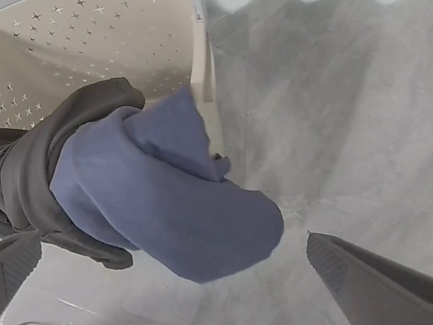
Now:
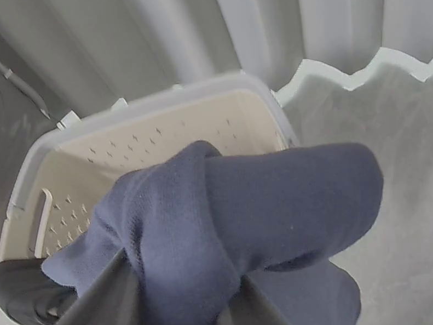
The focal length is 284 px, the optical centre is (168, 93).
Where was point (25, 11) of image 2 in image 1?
out of view
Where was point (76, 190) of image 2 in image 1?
[2, 69]
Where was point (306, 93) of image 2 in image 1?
[259, 1]
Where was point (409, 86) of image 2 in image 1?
[368, 10]
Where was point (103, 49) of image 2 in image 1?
out of view
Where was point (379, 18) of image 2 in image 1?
out of view
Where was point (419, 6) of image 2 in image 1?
out of view
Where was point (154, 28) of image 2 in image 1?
out of view
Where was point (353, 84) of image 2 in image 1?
out of view
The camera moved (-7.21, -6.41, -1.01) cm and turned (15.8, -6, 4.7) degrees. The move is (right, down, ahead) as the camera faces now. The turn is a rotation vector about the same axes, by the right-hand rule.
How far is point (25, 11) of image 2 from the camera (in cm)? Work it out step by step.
Same point in image 1: out of view, so can't triangulate
Estimated depth ≈ 68.7 cm
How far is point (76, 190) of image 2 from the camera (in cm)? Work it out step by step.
Same point in image 1: (2, 69)
Lens distortion: too large to triangulate
Estimated depth ≈ 47.6 cm
